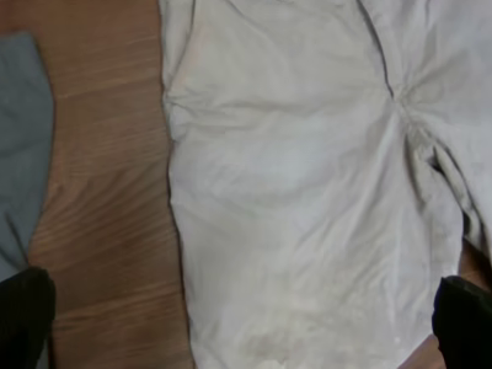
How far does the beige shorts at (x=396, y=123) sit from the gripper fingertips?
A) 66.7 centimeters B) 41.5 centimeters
B
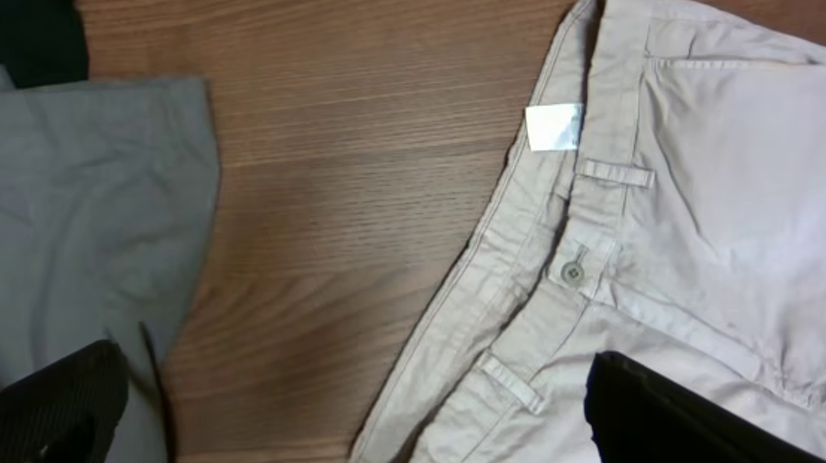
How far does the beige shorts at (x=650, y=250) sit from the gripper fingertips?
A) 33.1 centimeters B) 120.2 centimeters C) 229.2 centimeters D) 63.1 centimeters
A
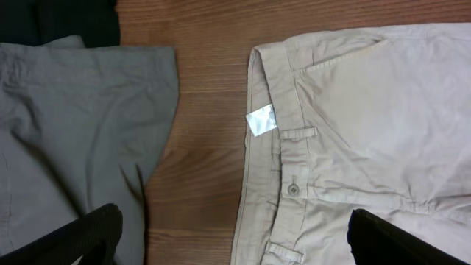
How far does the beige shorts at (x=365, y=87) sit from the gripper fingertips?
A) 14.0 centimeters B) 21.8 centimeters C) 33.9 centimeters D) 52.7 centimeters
C
